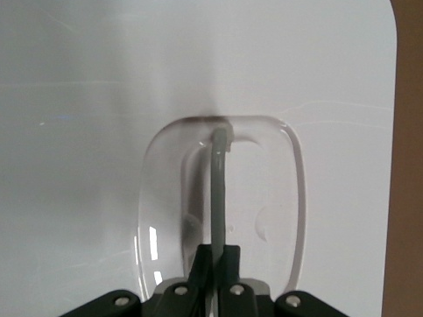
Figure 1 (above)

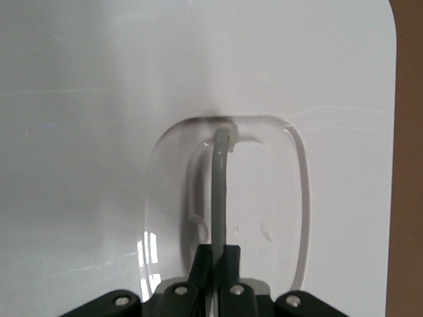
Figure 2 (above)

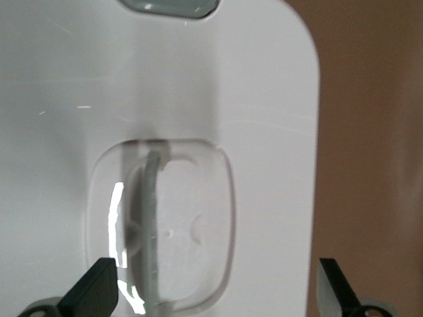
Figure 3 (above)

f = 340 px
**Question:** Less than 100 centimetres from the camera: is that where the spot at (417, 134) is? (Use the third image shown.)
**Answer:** Yes.

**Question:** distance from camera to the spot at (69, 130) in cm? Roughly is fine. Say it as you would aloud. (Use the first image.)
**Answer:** Eighteen centimetres.

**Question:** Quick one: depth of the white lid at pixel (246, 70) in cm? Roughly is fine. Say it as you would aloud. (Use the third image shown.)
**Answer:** Twenty-four centimetres.

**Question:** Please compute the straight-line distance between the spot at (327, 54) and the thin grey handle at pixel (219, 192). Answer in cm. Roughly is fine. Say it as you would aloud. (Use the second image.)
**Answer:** Eleven centimetres.

